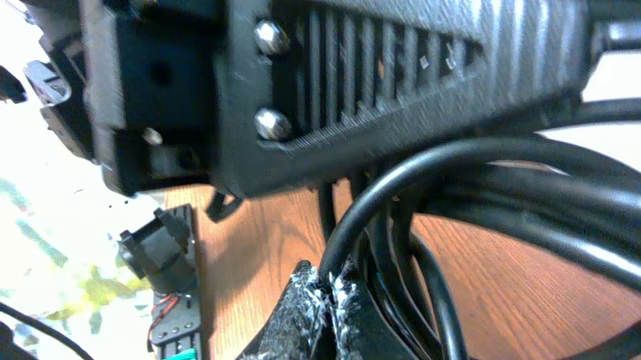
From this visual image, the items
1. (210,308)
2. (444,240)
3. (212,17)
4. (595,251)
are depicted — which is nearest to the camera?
(595,251)

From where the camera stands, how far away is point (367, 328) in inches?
2.50

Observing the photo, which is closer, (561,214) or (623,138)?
(561,214)

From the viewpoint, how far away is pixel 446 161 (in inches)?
2.63

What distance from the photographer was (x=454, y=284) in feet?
1.650

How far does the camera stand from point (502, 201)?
6.9 centimetres

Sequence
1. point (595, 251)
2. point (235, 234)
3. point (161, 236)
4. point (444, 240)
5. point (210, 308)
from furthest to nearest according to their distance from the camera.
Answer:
point (235, 234), point (444, 240), point (210, 308), point (161, 236), point (595, 251)

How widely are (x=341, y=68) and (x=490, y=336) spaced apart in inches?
19.24

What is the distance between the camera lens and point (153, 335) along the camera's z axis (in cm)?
46.1

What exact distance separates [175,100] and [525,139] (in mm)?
80

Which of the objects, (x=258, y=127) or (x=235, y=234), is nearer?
(x=258, y=127)

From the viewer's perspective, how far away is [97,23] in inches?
2.93

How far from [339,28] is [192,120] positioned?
0.045 m

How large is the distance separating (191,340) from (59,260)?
0.911m

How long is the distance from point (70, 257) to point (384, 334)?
4.384ft

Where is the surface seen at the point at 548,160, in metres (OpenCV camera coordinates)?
(0.044, -0.003, 0.061)

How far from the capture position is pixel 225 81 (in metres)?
0.084

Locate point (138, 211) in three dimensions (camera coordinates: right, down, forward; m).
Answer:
(-0.234, 0.044, 0.423)

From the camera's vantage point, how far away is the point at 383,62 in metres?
0.071

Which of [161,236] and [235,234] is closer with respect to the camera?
[161,236]

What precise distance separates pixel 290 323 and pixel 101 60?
7.3 centimetres

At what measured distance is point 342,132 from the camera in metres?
0.073

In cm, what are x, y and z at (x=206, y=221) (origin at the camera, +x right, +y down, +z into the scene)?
(-23.1, 9.0, 67.8)
